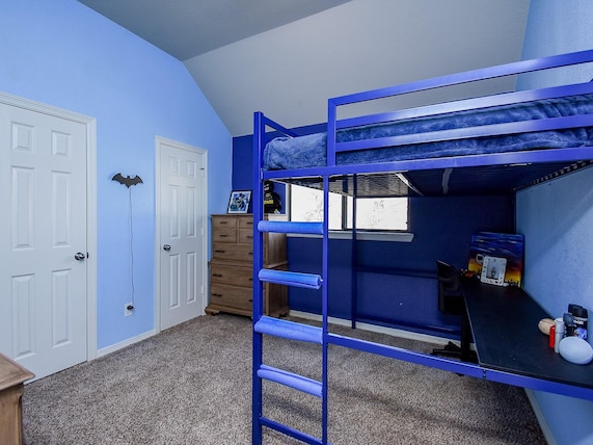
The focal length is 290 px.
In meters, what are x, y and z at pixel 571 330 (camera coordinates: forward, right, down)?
(1.22, 1.11, 0.43)

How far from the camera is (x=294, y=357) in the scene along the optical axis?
2663 millimetres

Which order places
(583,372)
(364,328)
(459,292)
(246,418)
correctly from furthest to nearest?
(364,328) → (459,292) → (246,418) → (583,372)

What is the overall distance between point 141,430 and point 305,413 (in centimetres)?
99

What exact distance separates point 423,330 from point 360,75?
269 cm

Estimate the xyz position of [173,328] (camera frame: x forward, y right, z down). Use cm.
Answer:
(329, -139, 120)

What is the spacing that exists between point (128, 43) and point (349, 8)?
2.12m

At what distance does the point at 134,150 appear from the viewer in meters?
2.90

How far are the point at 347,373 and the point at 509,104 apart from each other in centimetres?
215

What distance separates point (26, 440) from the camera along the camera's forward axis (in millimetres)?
1585

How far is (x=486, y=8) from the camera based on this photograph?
2.28 meters

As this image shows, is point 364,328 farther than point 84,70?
Yes

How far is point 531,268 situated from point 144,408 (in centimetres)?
287

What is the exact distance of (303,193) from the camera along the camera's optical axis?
393cm

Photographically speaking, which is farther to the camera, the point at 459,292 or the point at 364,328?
the point at 364,328

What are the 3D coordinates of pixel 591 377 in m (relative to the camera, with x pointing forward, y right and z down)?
(1.03, 1.00, 0.53)

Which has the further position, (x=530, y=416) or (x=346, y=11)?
(x=346, y=11)

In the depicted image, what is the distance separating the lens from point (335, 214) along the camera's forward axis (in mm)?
3723

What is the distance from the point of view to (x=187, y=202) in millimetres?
3509

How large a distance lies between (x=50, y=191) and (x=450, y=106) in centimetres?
277

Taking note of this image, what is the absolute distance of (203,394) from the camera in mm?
2072

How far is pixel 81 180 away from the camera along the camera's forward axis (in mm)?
2457

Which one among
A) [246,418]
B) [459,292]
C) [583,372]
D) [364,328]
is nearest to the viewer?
[583,372]
